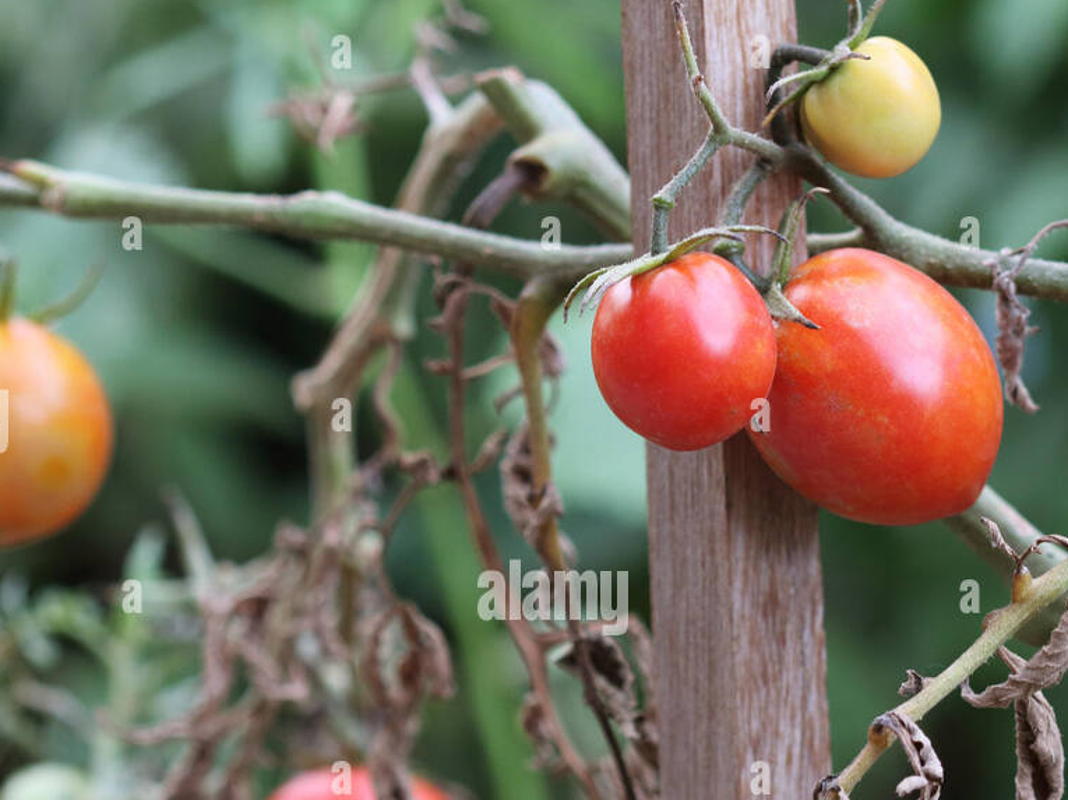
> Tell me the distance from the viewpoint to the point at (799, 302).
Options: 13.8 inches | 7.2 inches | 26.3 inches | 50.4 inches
13.8 inches
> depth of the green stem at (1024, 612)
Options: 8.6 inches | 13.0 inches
13.0 inches
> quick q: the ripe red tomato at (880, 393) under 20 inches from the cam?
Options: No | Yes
Yes
